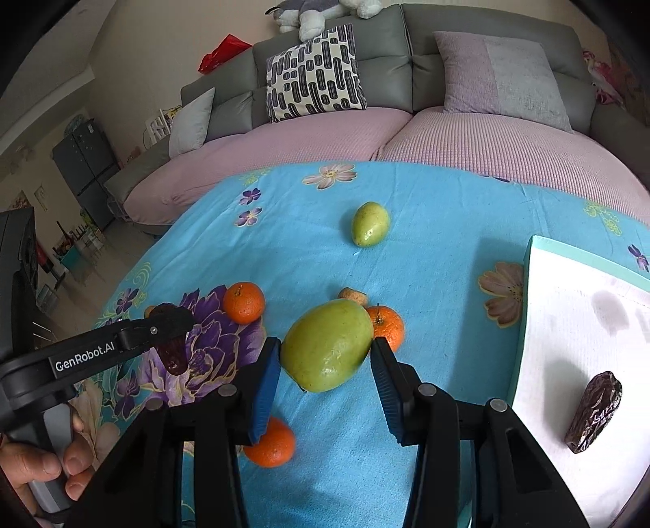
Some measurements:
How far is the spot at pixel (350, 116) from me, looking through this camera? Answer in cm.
62.0
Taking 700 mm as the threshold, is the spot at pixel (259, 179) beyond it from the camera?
no
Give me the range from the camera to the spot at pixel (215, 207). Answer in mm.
391
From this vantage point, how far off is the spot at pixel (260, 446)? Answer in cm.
11.8
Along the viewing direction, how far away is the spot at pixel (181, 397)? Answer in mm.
176
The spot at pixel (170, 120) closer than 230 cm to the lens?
yes
